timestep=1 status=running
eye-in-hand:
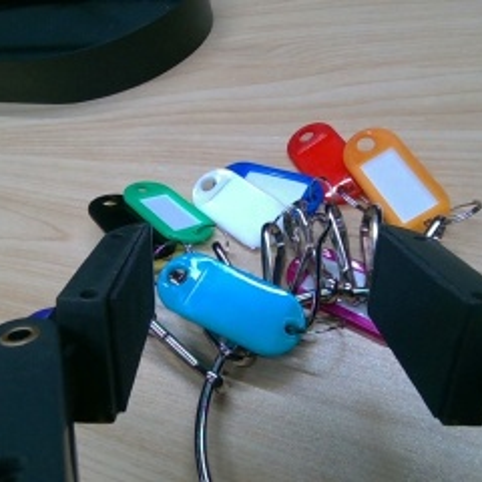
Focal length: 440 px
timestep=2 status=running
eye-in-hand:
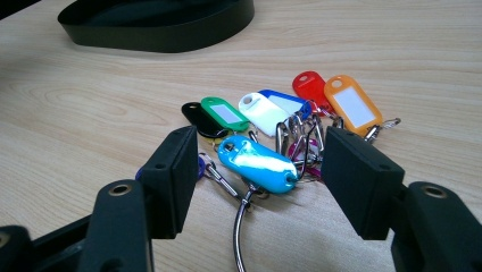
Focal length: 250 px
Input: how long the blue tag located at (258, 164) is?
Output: 4.8 cm
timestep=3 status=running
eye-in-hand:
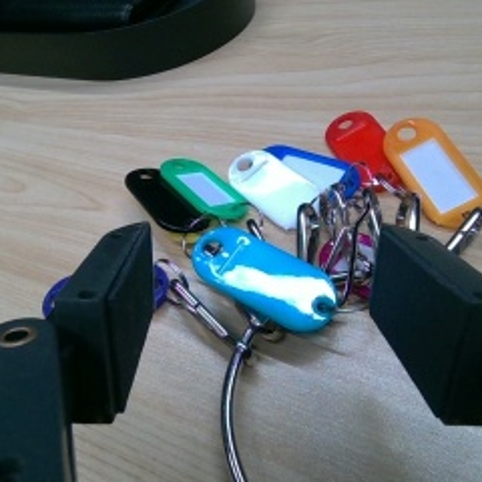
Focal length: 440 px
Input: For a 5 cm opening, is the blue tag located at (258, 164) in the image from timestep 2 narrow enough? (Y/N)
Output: Y
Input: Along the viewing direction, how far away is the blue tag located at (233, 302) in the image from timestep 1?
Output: 13.2 cm
